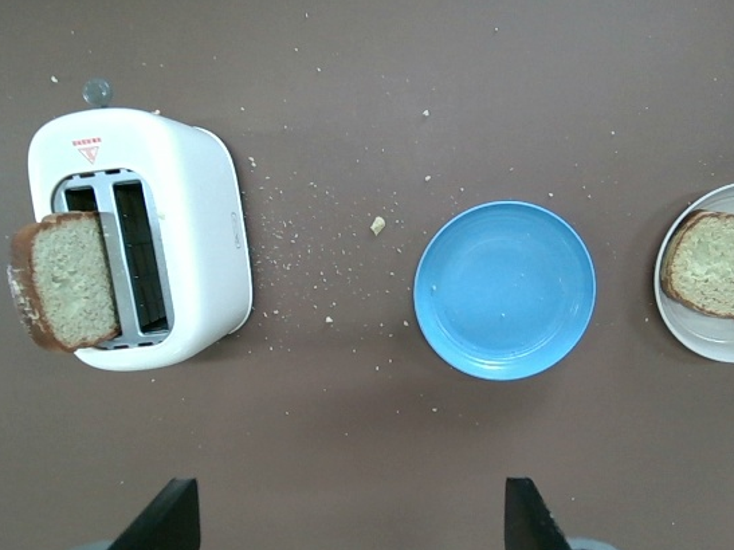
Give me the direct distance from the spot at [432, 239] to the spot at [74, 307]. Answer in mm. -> About 336 millimeters apart.
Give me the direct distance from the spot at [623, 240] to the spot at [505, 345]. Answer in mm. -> About 174 millimeters apart.
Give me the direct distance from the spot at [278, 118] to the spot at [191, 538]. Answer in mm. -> About 495 millimeters apart.
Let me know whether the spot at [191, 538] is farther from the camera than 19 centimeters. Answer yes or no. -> No.
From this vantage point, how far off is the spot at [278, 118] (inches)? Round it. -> Somewhere near 23 inches.
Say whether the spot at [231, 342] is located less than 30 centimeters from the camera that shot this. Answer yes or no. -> No.
